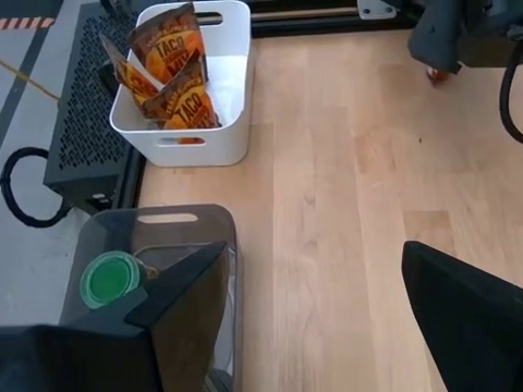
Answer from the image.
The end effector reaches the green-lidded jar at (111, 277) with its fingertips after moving 5.4 in to the left, 3.4 in down and 4.9 in forward.
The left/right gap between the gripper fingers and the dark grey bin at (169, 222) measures 4.8 in to the left.
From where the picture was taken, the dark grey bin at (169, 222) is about 13.2 in away.
